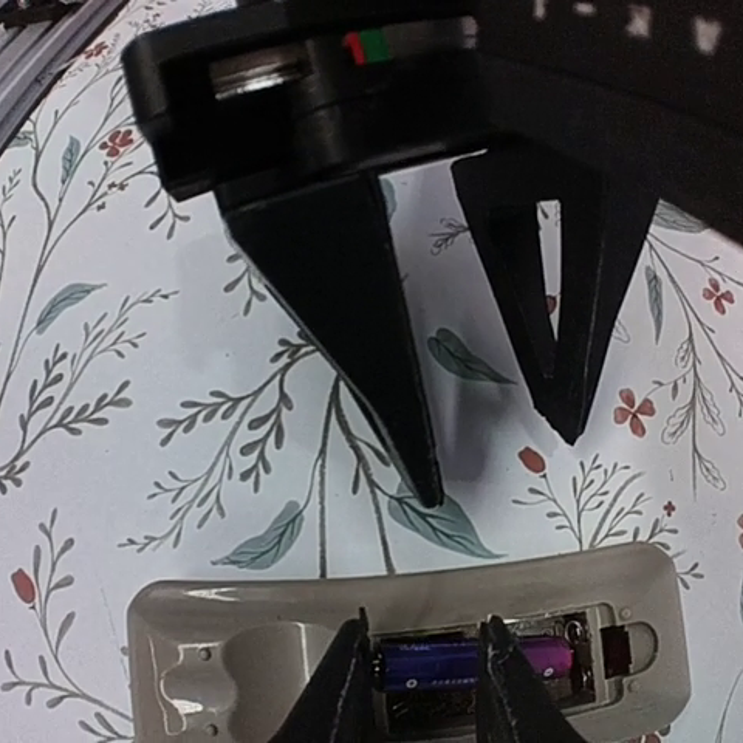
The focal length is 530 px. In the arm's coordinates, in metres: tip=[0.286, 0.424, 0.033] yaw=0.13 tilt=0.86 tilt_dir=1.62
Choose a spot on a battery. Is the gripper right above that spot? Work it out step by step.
Battery: pixel (429, 664)
Where the gripper would land: (420, 636)
Error right in the picture ≈ 0.002 m
Error up in the picture ≈ -0.005 m
Picture right, in the arm's axes = (cos(yaw), sin(yaw)) = (cos(0.13), sin(0.13)) = (0.992, 0.130)
Picture up, in the arm's axes = (-sin(yaw), cos(yaw)) = (-0.130, 0.992)
Move = error right × picture right + error up × picture up = 0.002 × (0.992, 0.130) + (-0.005) × (-0.130, 0.992) = (0.003, -0.005) m
Goal = tip + move = (0.286, 0.424) + (0.003, -0.005) = (0.289, 0.419) m
Length of the move = √(0.003² + (-0.005)²) = 0.006 m
Lined up (within 0.02 m)? 0.006 < 0.02, so yes
